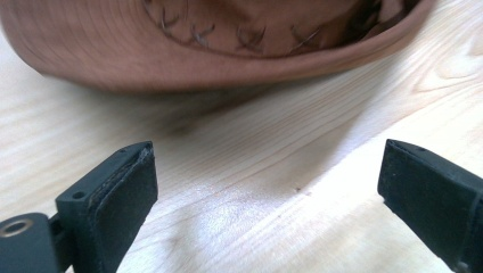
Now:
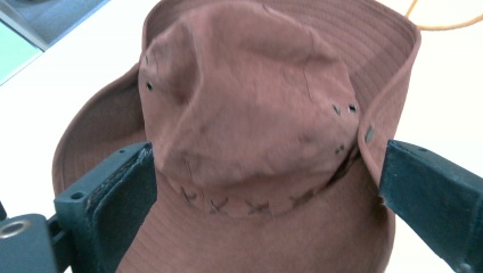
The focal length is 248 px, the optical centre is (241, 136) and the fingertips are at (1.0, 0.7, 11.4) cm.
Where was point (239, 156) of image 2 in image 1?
out of view
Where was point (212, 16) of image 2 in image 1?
out of view
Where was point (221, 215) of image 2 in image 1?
[200, 46]
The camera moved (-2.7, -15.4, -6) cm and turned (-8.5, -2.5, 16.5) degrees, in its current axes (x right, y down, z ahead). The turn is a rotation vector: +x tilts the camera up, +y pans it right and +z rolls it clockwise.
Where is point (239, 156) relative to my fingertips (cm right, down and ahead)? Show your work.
Match in image 1: out of view, so can't triangulate
Estimated depth ≈ 16.4 cm
Right of the camera = (x - centre x) * depth / focal length = (239 - 241) * 16.4 / 248 = -0.1 cm
Down from the camera = (y - centre y) * depth / focal length = (156 - 136) * 16.4 / 248 = 1.3 cm
Offset = (right, down, depth) - fingertips = (-0.1, 1.3, 16.4) - (1.0, 0.7, 11.4) = (-1.1, 0.6, 5.0) cm
Is that point where the fingertips would close? no
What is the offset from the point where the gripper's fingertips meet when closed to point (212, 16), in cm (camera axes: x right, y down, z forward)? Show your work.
Match in image 1: out of view, so can't triangulate
Estimated depth ≈ 16.2 cm
Right of the camera = (x - centre x) * depth / focal length = (212 - 241) * 16.2 / 248 = -1.9 cm
Down from the camera = (y - centre y) * depth / focal length = (16 - 136) * 16.2 / 248 = -7.8 cm
Offset = (right, down, depth) - fingertips = (-1.9, -7.8, 16.2) - (1.0, 0.7, 11.4) = (-2.9, -8.5, 4.8) cm
Is that point where the fingertips would close? no
